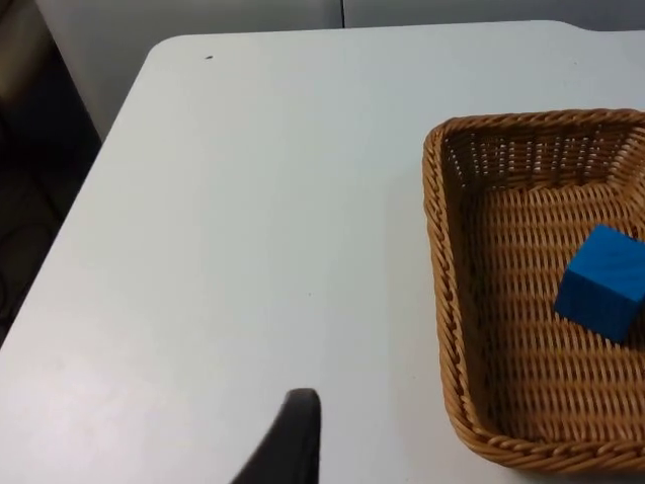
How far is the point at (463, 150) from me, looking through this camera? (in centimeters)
That's 53.9 centimeters.
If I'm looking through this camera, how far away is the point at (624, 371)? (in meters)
Estimated at 0.426 meters.
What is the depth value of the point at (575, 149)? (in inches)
Approximately 20.9 inches.
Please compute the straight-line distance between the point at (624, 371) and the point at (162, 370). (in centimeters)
About 33.3 centimeters apart.
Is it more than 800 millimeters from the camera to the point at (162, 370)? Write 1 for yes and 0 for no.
0
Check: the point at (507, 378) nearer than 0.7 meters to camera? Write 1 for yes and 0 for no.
1
